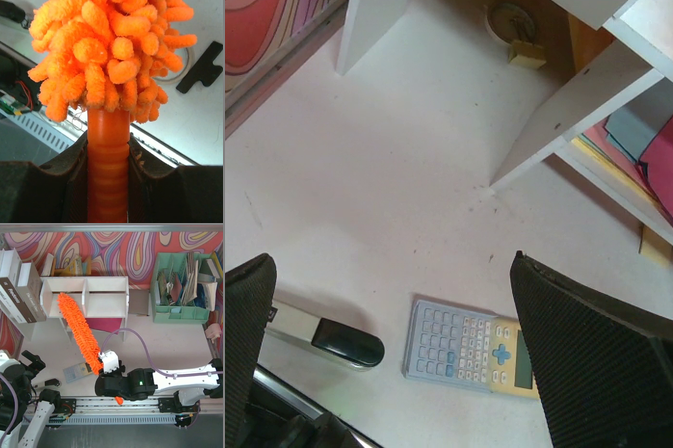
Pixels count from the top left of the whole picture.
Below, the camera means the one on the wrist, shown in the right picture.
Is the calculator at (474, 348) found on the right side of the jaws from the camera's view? yes
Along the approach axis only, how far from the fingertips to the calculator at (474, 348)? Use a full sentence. Ignoring sideways offset, the calculator at (474, 348) is ahead of the fingertips along the approach axis by 6.7 cm.
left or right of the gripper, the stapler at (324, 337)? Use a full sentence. Relative to the gripper, the stapler at (324, 337) is on the left.
